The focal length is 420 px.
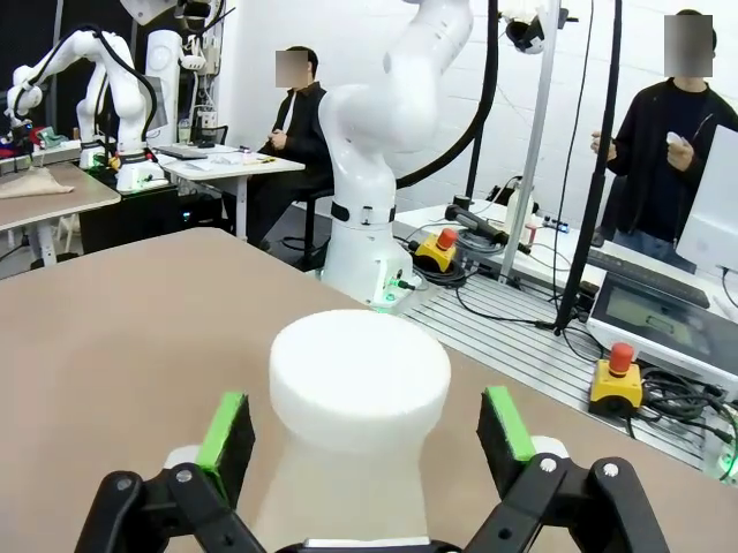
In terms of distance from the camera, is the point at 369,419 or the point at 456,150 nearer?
the point at 369,419

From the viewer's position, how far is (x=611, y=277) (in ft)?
3.04

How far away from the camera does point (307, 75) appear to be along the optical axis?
2.15 meters

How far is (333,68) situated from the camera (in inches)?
122.30

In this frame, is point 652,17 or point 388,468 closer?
point 388,468

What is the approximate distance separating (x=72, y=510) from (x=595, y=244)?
1393 mm

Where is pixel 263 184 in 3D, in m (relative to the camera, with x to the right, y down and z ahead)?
(-0.572, -0.546, 2.205)

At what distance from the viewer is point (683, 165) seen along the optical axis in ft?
3.28

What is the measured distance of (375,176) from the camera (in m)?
0.69

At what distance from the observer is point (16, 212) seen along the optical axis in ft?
3.53

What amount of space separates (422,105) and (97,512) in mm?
635

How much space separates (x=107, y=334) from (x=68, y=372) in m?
0.07

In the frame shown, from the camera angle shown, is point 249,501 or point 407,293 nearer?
point 249,501

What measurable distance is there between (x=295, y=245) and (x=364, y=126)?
232.8 cm

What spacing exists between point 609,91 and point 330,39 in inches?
123.96

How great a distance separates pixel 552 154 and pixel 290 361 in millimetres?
2623

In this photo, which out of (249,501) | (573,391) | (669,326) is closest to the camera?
(249,501)

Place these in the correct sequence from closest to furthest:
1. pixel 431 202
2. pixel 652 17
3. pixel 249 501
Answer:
1. pixel 249 501
2. pixel 652 17
3. pixel 431 202

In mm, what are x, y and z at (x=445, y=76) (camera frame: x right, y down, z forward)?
(527, -1400, 2542)

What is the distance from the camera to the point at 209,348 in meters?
0.39

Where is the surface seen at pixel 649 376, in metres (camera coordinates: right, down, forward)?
(0.492, 0.160, 0.598)

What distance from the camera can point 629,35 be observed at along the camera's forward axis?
176.9cm

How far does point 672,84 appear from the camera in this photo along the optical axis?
105.6 cm
